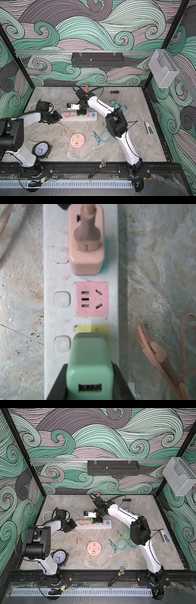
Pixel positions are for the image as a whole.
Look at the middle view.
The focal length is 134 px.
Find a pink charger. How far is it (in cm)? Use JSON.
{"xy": [86, 259], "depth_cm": 9.0}
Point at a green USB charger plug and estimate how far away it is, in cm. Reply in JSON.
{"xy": [89, 352], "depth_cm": 8.2}
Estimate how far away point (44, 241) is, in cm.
13.4
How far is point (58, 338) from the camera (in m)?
0.13
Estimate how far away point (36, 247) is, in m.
0.16
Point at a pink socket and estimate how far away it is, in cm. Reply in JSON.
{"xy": [92, 299], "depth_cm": 13.9}
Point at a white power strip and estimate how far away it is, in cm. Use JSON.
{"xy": [58, 276], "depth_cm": 13.5}
